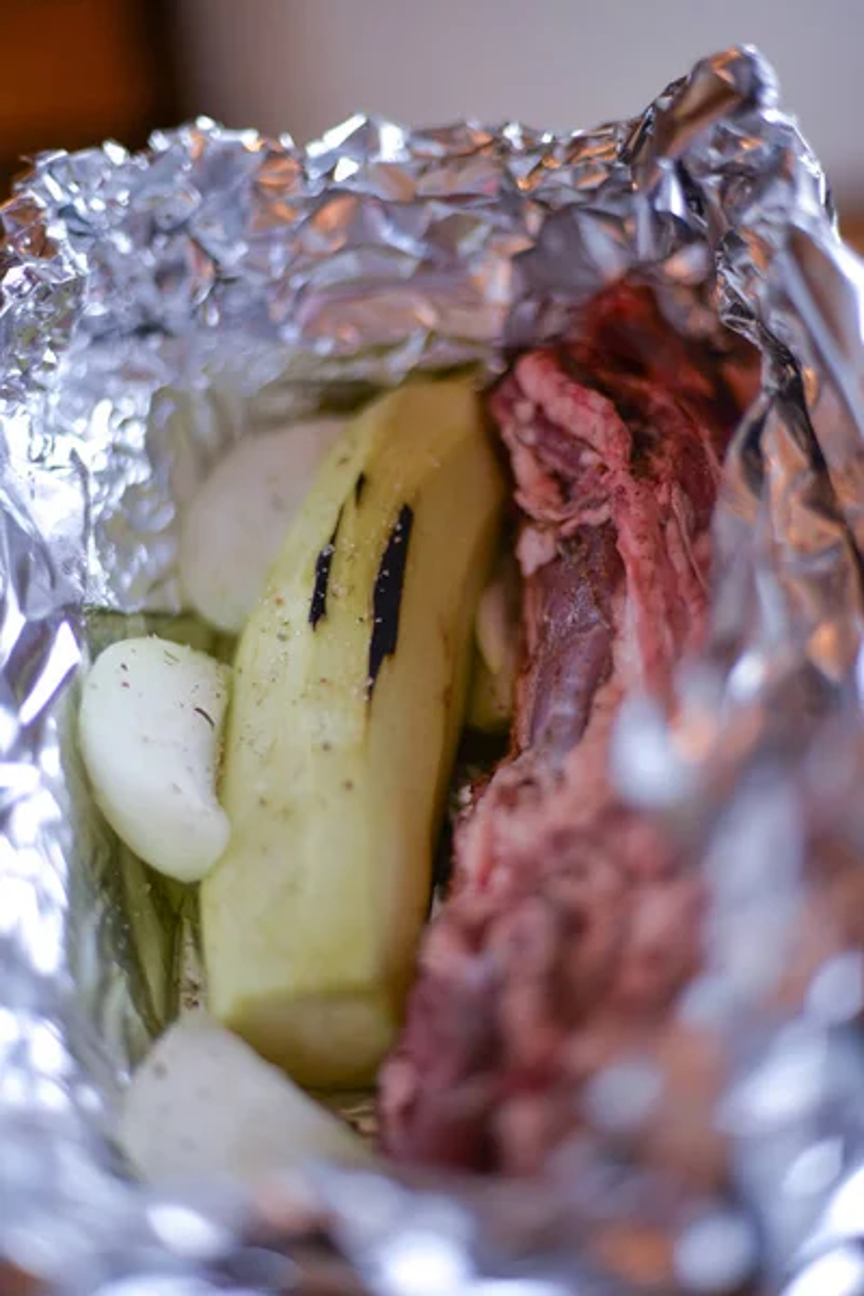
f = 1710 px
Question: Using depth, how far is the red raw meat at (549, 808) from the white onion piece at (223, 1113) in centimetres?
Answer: 8.1 cm

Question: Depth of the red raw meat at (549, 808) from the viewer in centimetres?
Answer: 31.6 cm

